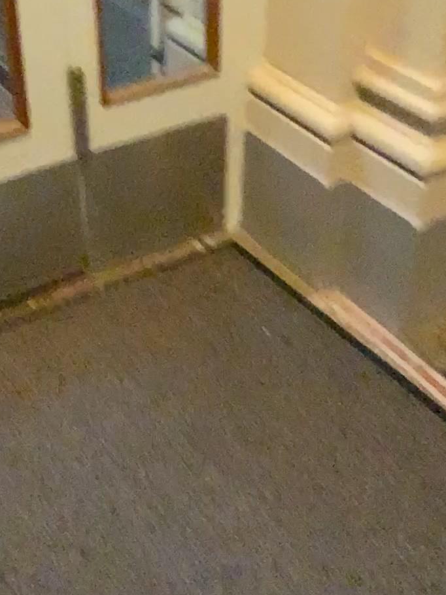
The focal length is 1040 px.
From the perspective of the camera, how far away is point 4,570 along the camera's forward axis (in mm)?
1711

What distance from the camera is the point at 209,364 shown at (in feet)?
7.04

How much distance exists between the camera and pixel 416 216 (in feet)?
6.88

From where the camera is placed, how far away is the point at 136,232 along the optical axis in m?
2.42

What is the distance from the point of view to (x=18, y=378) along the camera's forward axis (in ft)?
6.88

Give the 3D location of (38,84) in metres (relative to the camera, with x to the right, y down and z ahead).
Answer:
(-0.37, -0.42, 2.05)

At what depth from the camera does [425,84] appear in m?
2.05

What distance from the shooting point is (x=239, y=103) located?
2.33 metres

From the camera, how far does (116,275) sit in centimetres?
235

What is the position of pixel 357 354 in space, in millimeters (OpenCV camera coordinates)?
(275, 117, 2185)

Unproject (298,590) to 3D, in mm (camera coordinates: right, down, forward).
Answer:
(119, 468, 1699)

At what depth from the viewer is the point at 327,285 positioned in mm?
2342
